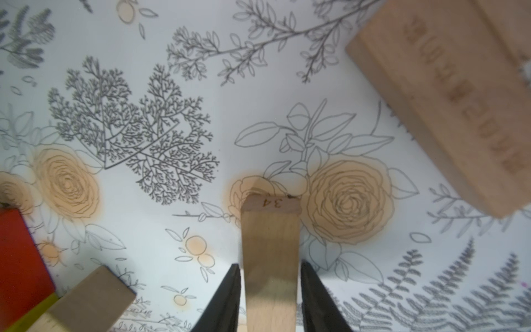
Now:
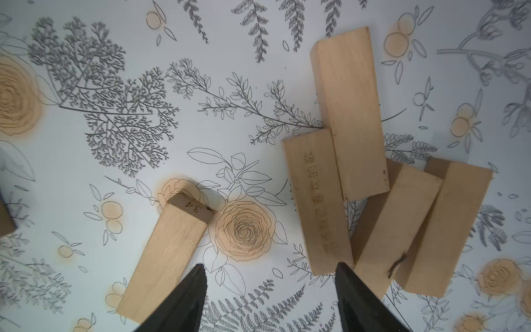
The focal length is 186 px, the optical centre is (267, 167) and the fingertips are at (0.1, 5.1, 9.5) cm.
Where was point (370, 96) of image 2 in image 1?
out of view
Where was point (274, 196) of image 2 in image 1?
[370, 137]
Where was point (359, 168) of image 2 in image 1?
out of view
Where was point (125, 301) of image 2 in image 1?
[252, 330]
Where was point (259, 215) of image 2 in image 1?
[358, 173]
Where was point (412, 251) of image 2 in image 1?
out of view
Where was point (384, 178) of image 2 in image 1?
out of view
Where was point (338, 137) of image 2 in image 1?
out of view
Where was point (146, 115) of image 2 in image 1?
[175, 127]
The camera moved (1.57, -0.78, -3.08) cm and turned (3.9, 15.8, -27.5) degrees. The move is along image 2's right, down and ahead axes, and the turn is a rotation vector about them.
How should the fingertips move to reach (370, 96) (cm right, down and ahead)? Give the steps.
Same point in image 1: out of view, so can't triangulate
Depth by eye ≈ 9.2 cm
Right of the camera ≈ 5.1 cm
Down from the camera ≈ -3.2 cm
Offset = (right, down, depth) − fingertips = (5.1, -3.2, 9.2) − (0.1, 5.1, 9.5) = (5.0, -8.3, -0.3) cm
If I closed now, would that point be between the fingertips? no
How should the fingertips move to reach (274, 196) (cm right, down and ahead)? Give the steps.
Same point in image 1: (370, 137)
Lens distortion: small
With the camera's turn undone = (370, 137) rotated by (-3.9, -15.8, 27.5) degrees = (311, 186)
Shift in x = 311 − 274 = 37 px
Pixels from centre = 311 − 267 = 44 px
Depth = (focal length × move right − pixels from centre × move ahead) ÷ shift = (186 × 1.57 − 44 × (-3.08)) ÷ 37 = (292.02 − (-135.52)) ÷ 37 = 427.54 ÷ 37 = 11.6 cm
Right of the camera = (x − centre x) × depth ÷ focal length = (274 − 267) × 11.6 ÷ 186 = 0.4 cm
Down from the camera = (y − centre y) × depth ÷ focal length = (196 − 167) × 11.6 ÷ 186 = 1.8 cm
Offset = (right, down, depth) − fingertips = (0.4, 1.8, 11.6) − (0.1, 5.1, 9.5) = (0.3, -3.3, 2.1) cm
If I closed now, would that point be between the fingertips? no
